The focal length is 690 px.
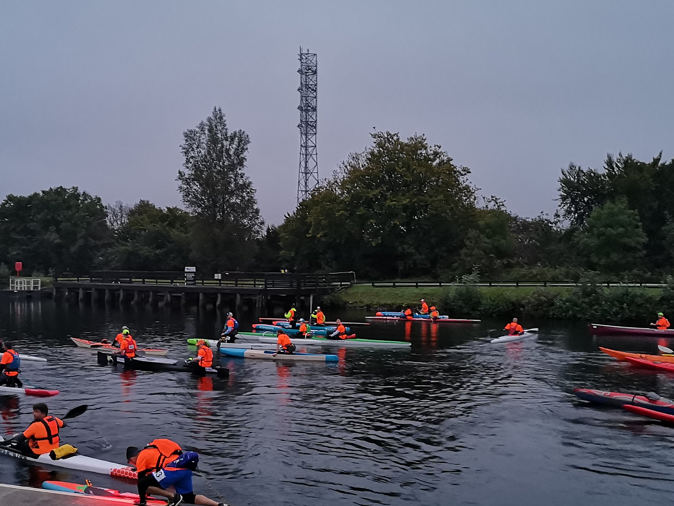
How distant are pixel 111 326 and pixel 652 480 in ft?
126

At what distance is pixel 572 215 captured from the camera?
81.8 m

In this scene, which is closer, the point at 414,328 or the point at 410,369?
the point at 410,369

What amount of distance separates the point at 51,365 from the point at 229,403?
11.5m

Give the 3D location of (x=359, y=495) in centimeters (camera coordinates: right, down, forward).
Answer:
(48, 520, 1464)

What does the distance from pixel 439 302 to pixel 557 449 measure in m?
37.1

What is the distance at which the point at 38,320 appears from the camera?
165 feet

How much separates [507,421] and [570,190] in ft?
214

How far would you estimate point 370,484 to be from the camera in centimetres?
1532

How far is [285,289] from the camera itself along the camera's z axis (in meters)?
56.3

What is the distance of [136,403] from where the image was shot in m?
22.6

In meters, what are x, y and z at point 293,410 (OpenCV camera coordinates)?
(-1.43, 5.14, 22.22)

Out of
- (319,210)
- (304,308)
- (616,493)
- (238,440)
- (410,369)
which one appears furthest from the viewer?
(319,210)

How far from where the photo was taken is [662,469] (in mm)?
16848

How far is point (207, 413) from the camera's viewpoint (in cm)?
2158

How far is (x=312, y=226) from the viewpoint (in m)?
69.9

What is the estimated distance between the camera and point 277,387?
85.2 ft

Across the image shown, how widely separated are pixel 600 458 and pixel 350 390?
9.95 metres

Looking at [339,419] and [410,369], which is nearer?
[339,419]

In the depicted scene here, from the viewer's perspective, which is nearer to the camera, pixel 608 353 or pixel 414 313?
pixel 608 353

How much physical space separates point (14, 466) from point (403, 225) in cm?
5491

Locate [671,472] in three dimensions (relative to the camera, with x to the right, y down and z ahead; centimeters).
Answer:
(787, 520, 1665)

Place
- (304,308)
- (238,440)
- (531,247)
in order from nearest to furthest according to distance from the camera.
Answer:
(238,440)
(304,308)
(531,247)
